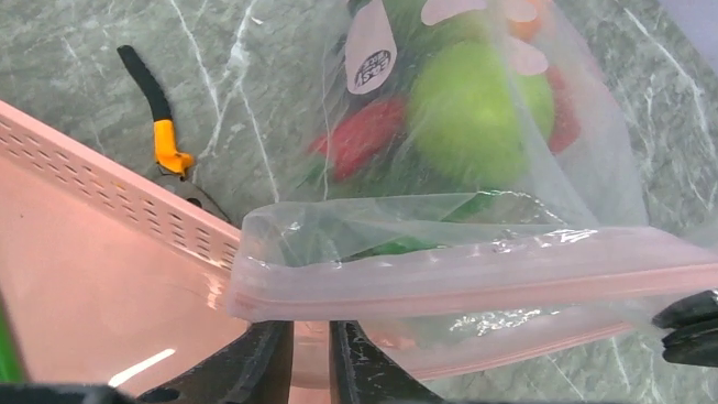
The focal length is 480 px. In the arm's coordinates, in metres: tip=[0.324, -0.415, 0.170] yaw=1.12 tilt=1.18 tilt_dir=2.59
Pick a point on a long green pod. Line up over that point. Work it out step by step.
Long green pod: at (3, 369)
Where the gripper would land: (311, 309)
Offset right in the image ≈ -0.137 m
Offset up in the image ≈ -0.015 m
Image right, in the arm's axes = (cos(yaw), sin(yaw)) = (cos(1.12), sin(1.12)) = (0.436, 0.900)
Image up, in the arm's axes = (-sin(yaw), cos(yaw)) = (-0.900, 0.436)
Move = offset right * image right + offset up * image up = -0.137 * (0.436, 0.900) + (-0.015) * (-0.900, 0.436) = (-0.046, -0.130) m
New position = tip + move = (0.324, -0.415) + (-0.046, -0.130) = (0.278, -0.545) m
Distance to move = sqrt((-0.046)^2 + (-0.130)^2) = 0.138 m
Already lined up (within 0.02 m)? 0.138 >= 0.02, so no
